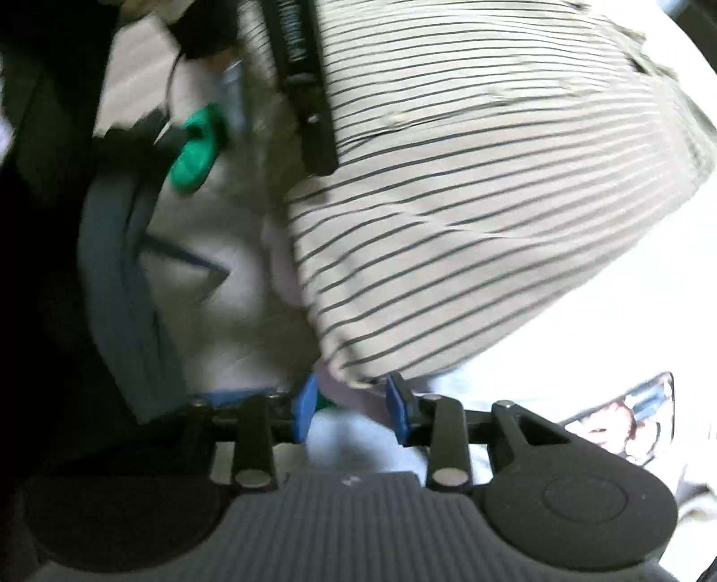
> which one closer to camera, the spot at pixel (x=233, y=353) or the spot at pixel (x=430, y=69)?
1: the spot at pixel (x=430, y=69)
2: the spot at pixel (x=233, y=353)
1
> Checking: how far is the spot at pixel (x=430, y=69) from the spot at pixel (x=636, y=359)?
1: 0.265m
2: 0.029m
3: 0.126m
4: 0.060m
1
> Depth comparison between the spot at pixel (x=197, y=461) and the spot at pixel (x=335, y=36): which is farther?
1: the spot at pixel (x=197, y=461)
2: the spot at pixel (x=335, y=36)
2
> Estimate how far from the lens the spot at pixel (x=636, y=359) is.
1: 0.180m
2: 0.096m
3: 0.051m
1
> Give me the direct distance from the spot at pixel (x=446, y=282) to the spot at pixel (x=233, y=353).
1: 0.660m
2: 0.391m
1
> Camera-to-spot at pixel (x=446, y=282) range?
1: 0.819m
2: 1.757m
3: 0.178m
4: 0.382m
3
